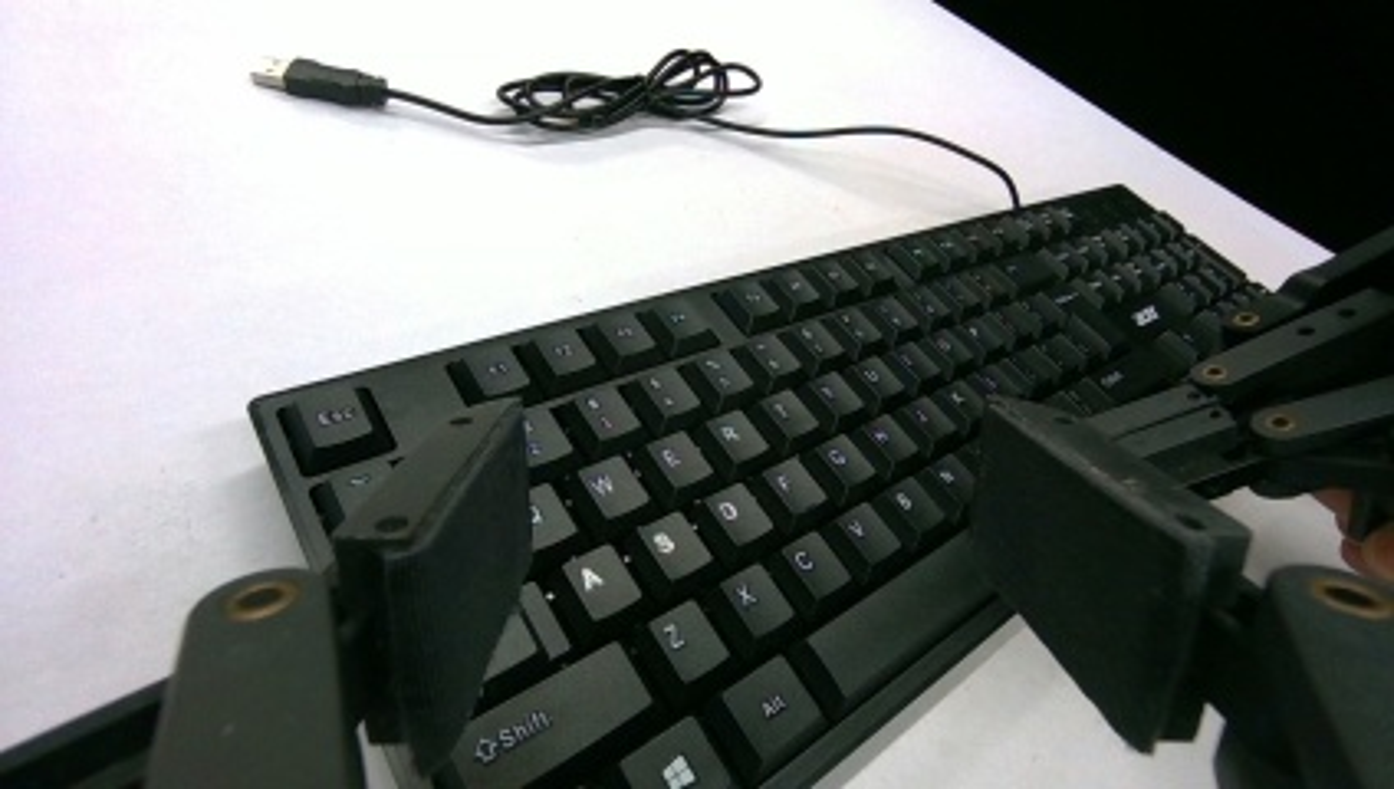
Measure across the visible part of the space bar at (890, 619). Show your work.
Real span ≈ 1.6 cm
Endpoints: (873, 595), (917, 656)
Span in the image = √((917 - 873)² + (656 - 595)²) = 75 px
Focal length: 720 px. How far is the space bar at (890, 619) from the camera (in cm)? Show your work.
Distance = focal length · real span / span in the image = 720 · 1.6 / 75 = 15.4 cm
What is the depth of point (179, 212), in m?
0.21
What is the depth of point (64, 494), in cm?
14.9
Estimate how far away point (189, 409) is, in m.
0.17
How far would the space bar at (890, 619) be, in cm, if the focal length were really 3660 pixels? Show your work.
Distance = focal length · real span / span in the image = 3660 · 1.6 / 75 = 78.1 cm
